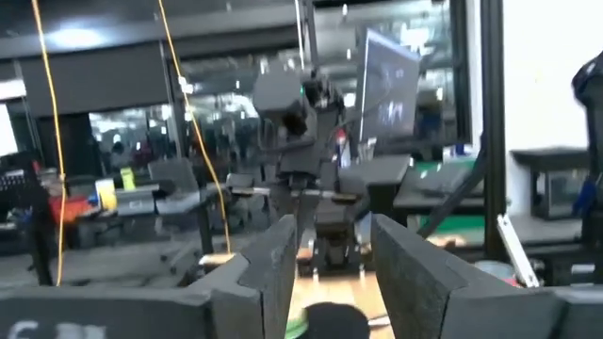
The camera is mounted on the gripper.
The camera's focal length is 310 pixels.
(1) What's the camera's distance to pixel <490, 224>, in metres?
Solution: 0.679 m
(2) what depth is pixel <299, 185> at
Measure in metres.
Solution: 0.391 m
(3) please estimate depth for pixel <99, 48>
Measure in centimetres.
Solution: 298.4 cm
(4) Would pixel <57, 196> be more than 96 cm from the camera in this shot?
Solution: yep
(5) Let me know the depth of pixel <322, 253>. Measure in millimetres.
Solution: 760 mm
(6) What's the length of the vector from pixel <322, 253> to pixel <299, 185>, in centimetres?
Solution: 41.6 cm
